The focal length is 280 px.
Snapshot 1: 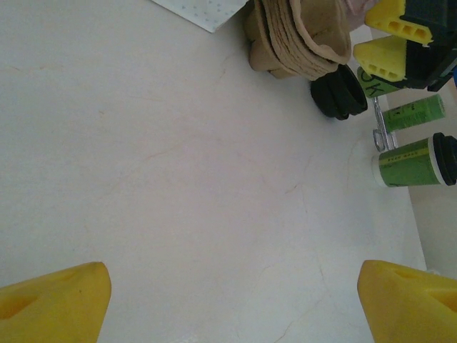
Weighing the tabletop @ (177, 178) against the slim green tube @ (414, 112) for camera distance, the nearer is the tabletop.
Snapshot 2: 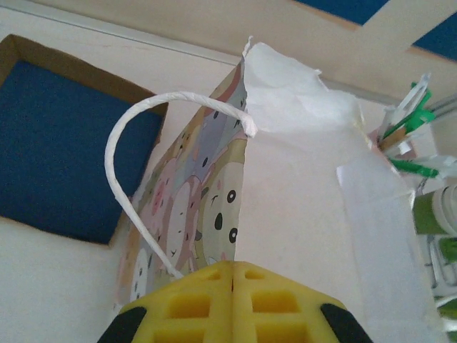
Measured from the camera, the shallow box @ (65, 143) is 371 mm away.
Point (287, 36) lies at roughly 518 mm from the camera.
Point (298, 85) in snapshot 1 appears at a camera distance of 395 mm.
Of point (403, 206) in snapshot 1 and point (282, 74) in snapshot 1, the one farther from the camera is point (403, 206) in snapshot 1.
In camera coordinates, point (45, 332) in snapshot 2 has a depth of 313 mm.
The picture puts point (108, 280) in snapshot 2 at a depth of 350 mm.
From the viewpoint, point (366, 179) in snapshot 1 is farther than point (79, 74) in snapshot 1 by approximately 296 mm.
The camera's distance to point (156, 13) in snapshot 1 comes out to 249 mm.
